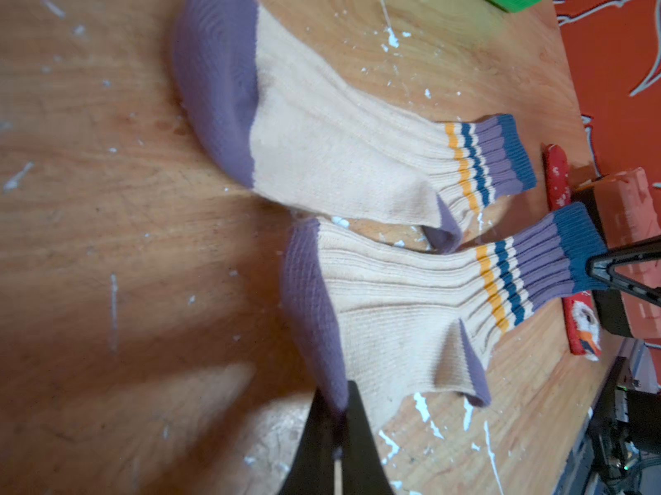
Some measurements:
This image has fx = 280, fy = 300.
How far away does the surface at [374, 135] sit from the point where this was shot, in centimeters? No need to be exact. approximately 15 centimetres
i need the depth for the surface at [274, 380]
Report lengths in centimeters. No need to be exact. approximately 11 centimetres
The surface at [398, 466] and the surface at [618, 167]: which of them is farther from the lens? the surface at [618, 167]
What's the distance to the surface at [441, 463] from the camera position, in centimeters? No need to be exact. approximately 15 centimetres
